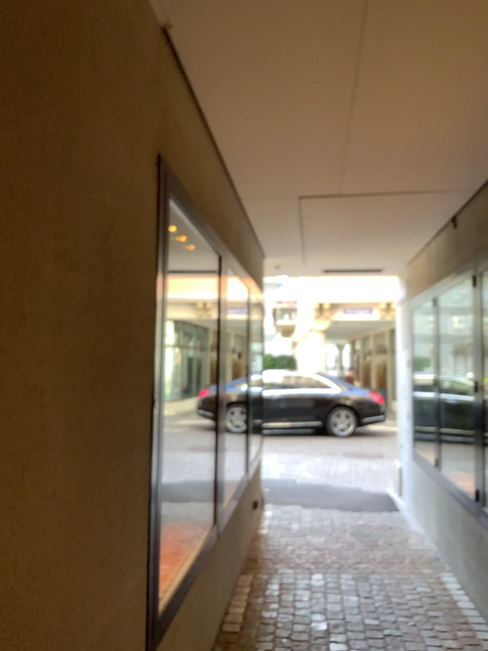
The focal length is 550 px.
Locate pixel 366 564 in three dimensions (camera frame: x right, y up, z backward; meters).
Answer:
(0.89, -1.77, -4.04)

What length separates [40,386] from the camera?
1046 millimetres

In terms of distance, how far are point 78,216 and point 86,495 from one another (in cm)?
63

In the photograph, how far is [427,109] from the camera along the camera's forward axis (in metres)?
2.34

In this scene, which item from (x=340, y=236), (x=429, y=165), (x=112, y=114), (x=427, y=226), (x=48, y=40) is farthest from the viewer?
(x=340, y=236)

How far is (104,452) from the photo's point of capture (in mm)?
1361

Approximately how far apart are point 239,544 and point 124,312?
271cm

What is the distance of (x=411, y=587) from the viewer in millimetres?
3676

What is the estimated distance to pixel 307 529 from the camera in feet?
15.6

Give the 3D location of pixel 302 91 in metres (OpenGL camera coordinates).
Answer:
(0.23, 0.93, -2.21)

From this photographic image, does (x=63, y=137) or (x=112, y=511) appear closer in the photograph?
(x=63, y=137)

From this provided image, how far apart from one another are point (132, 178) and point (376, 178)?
2.04 meters

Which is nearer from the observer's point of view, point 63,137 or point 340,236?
point 63,137

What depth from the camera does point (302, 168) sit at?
307cm

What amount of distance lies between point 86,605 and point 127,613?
32cm

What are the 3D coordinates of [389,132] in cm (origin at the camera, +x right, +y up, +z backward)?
(67, 89, -257)

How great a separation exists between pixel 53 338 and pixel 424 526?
433 cm

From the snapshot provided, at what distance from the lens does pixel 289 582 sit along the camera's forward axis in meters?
3.74

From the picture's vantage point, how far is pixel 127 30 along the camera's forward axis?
1496 mm

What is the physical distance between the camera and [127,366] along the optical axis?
1.52 m

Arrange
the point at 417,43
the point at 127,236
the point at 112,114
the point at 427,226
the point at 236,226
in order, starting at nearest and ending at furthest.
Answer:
the point at 112,114
the point at 127,236
the point at 417,43
the point at 236,226
the point at 427,226

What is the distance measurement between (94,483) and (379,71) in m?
1.74
